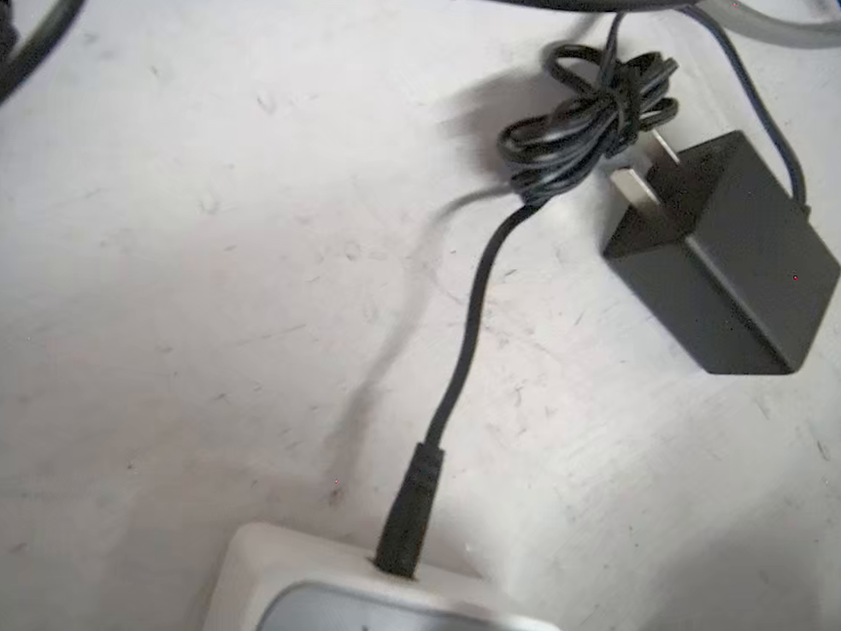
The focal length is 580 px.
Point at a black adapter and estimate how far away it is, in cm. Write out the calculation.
Pixel: (719, 253)
Edge pixels: (650, 166), (805, 357)
Span in the image = √((805 − 650)² + (357 − 166)²) = 246 px
True span ≈ 5.8 cm
Distance from the camera = focal length × true span ÷ span in the image = 580 × 5.8 ÷ 246 = 13.7 cm
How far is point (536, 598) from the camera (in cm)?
14.1
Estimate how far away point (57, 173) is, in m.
0.104
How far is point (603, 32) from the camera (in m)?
0.153
